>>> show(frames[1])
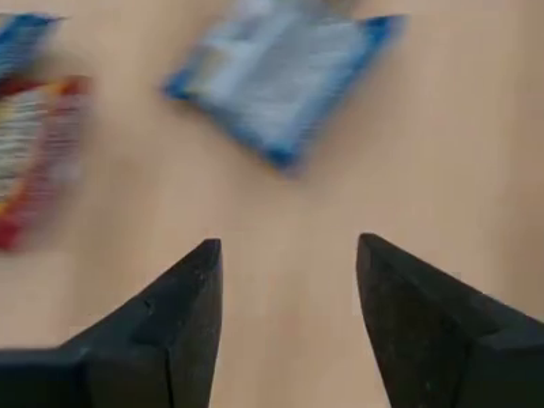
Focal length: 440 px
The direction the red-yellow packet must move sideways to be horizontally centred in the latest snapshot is right.
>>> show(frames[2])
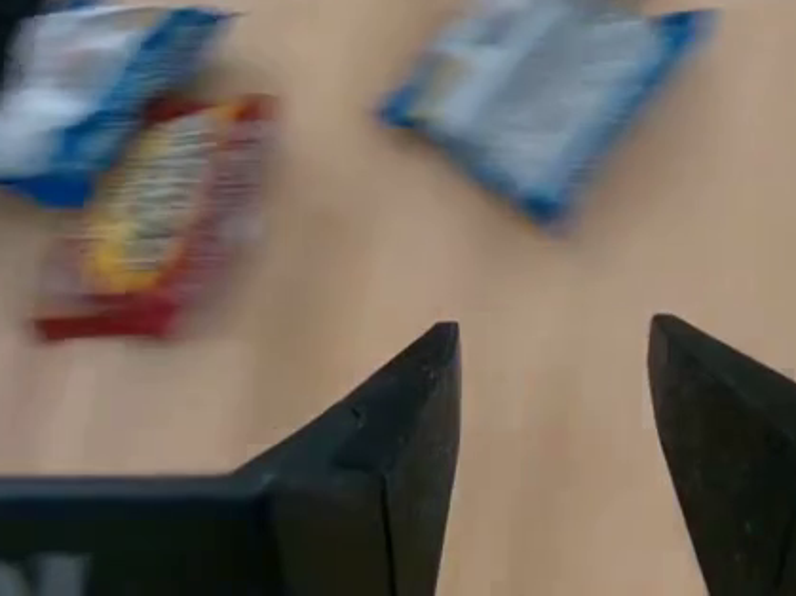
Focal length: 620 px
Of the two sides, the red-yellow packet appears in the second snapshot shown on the left.
